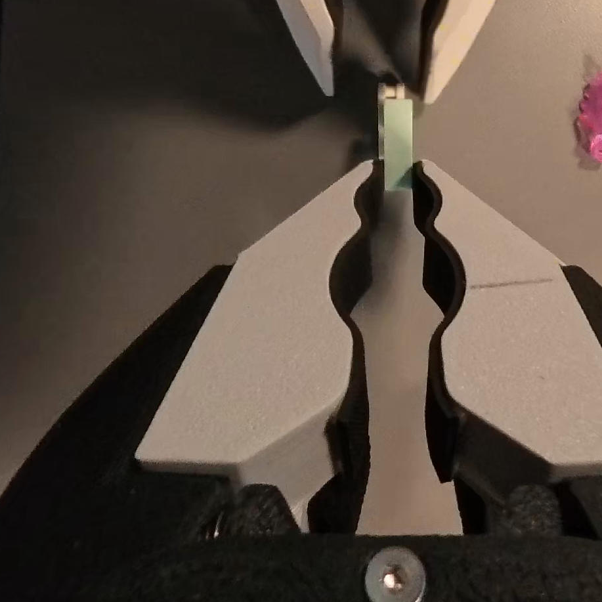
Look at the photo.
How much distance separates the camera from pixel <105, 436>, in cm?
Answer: Depth: 7.7 cm.
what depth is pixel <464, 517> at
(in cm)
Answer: The camera is 16.6 cm from pixel <464, 517>.
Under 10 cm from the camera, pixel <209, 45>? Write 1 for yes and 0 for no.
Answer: 0
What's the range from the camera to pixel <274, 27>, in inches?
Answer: Depth: 6.0 in.
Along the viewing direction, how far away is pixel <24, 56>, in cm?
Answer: Roughly 16.3 cm from the viewpoint.
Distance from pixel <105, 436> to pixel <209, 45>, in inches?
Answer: Looks like 4.8 in.
